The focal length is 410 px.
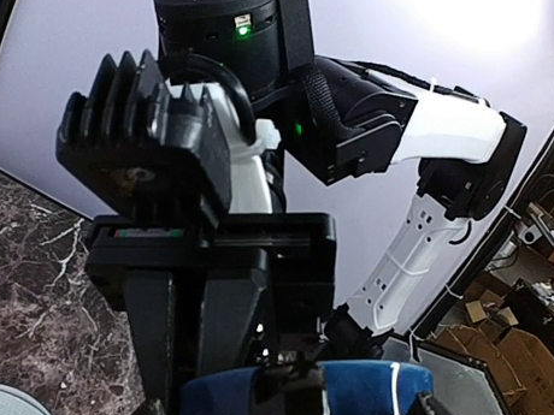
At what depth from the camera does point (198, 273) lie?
14.2cm

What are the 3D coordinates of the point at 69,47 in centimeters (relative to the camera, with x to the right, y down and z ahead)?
(-35.8, -27.3, 61.3)

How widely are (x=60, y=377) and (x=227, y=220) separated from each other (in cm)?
36.8

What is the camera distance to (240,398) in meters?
0.083

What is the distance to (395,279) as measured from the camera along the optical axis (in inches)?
19.15

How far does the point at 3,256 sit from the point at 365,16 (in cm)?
63.9

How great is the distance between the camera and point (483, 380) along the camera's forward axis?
2.749ft

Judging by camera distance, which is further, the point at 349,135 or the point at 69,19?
the point at 69,19

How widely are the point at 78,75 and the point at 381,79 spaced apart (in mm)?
565

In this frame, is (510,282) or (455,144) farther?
(510,282)

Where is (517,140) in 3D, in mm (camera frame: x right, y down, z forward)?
(245, -68, 369)

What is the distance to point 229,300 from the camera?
0.134 meters

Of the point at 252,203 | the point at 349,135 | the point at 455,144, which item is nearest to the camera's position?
the point at 252,203

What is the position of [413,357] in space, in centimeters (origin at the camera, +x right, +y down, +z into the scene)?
(28.2, 31.2, 78.8)

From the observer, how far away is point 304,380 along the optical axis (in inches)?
3.08

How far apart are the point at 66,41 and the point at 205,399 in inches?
27.70

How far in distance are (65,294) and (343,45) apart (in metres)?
0.546

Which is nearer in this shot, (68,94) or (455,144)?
(455,144)

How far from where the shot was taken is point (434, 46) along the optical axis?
1.975ft

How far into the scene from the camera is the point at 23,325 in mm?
414

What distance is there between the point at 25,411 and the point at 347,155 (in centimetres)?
33.6

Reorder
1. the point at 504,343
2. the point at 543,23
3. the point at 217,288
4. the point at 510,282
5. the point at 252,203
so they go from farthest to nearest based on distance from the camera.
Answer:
the point at 510,282, the point at 504,343, the point at 543,23, the point at 252,203, the point at 217,288

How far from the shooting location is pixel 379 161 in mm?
250
